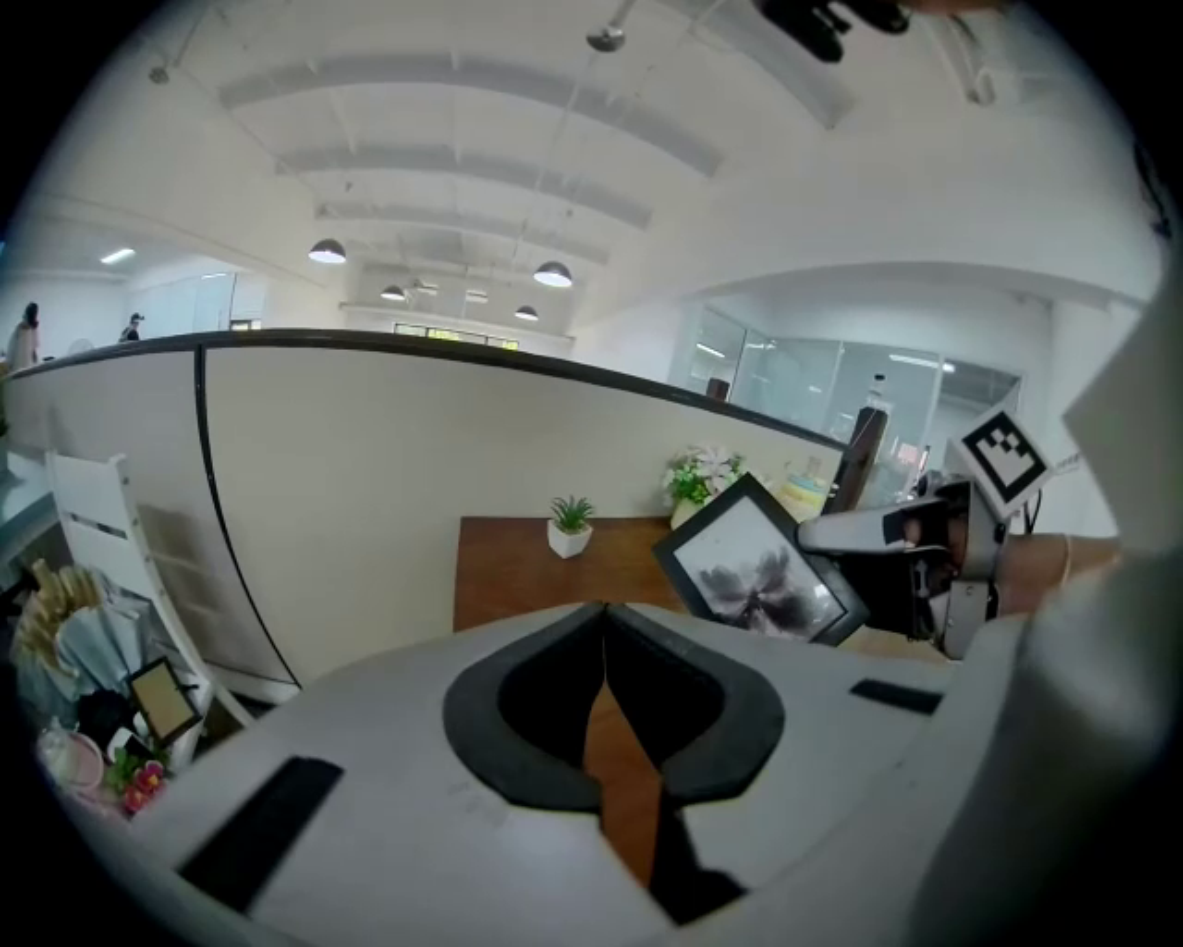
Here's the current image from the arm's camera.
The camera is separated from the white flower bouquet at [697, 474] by 47.3 centimeters.
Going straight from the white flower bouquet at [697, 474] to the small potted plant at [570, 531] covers 24.2 centimeters.
